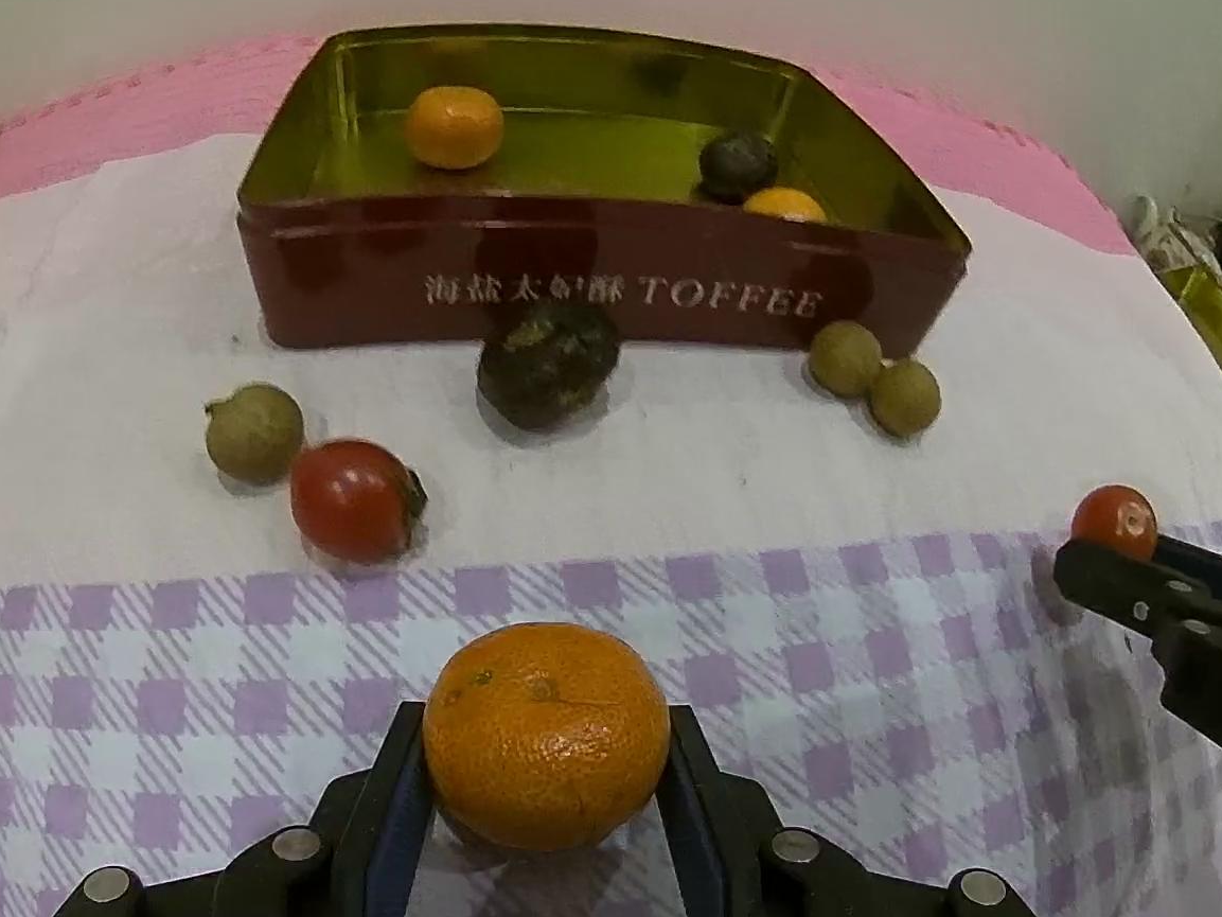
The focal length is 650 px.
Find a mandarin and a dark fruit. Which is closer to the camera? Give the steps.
Mandarin: at (546, 735), depth ≈ 9.6 cm
Dark fruit: at (548, 364), depth ≈ 15.4 cm
Compare the depths: 9.6 < 15.4
Closer to the camera: mandarin
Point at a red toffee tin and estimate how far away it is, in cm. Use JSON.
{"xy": [604, 289], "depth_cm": 17.7}
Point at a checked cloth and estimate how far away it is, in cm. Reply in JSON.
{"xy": [11, 745], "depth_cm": 11.8}
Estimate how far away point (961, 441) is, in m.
0.193
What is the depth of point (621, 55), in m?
0.249
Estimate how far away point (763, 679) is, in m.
0.146
